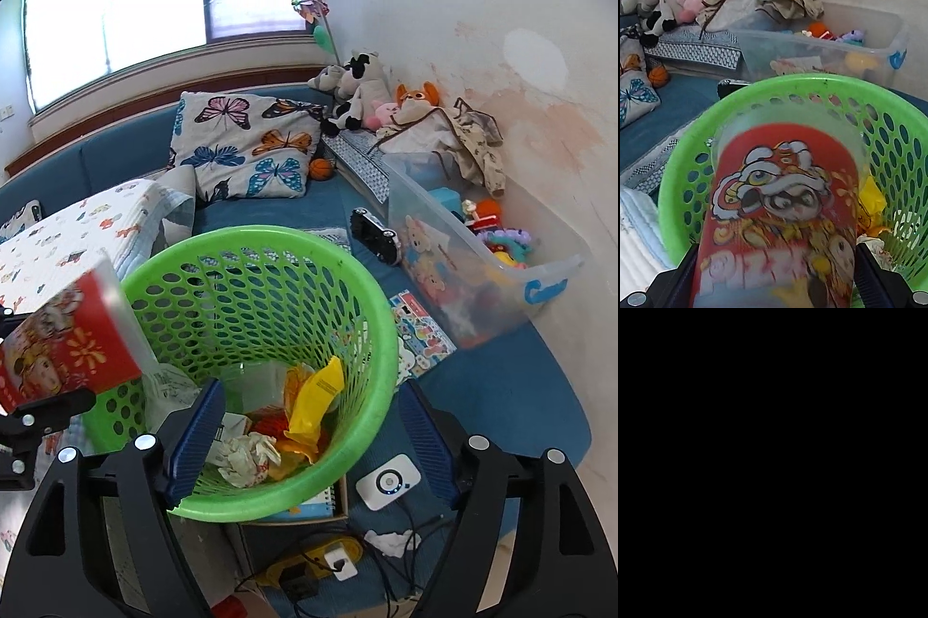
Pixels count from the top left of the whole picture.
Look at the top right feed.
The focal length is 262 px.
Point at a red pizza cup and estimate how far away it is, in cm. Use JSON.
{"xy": [778, 257], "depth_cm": 7.9}
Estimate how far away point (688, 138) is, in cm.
24.5
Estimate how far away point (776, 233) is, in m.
0.083
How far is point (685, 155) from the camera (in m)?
0.238
